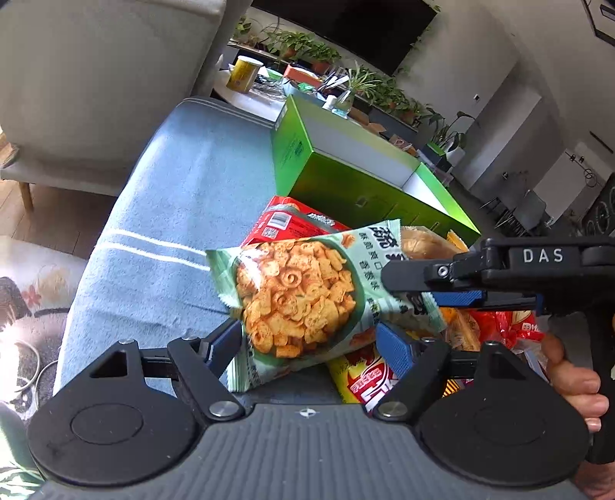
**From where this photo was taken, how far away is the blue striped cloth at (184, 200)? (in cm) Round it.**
Estimated at 21cm.

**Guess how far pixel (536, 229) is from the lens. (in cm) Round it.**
About 353cm.

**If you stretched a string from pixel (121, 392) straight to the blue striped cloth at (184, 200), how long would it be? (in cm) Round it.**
18cm or so.

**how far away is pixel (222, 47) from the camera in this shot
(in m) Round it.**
I'd say 0.45m.

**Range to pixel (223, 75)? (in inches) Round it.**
34in, roughly.

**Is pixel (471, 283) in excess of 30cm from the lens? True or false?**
false

